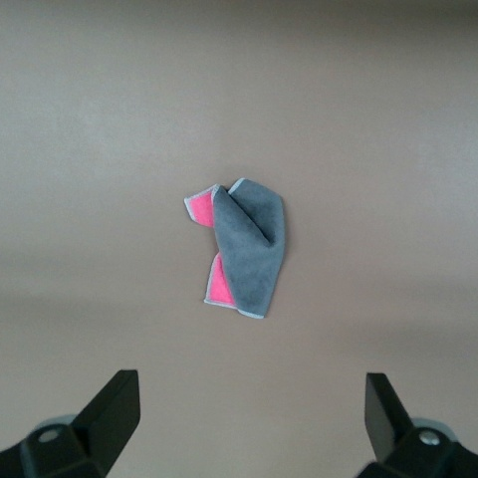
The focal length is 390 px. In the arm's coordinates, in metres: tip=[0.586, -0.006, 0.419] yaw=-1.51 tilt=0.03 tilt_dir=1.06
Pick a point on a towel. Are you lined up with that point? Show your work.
Towel: at (244, 213)
Spot straight below the gripper: (277, 253)
Gap right in the picture ~ -0.048 m
Gap up in the picture ~ 0.059 m
Picture right, in the arm's axes = (cos(yaw), sin(yaw)) = (cos(-1.51), sin(-1.51)) = (0.061, -0.998)
Picture up, in the arm's axes = (-sin(yaw), cos(yaw)) = (0.998, 0.061)
Move = gap right * picture right + gap up * picture up = -0.048 * (0.061, -0.998) + 0.059 * (0.998, 0.061) = (0.056, 0.052) m
Goal = tip + move = (0.586, -0.006) + (0.056, 0.052) = (0.642, 0.046) m
Distance to move = sqrt(0.056**2 + 0.052**2) = 0.076 m
Lined up (within 0.02 m)? 0.076 >= 0.02, so no
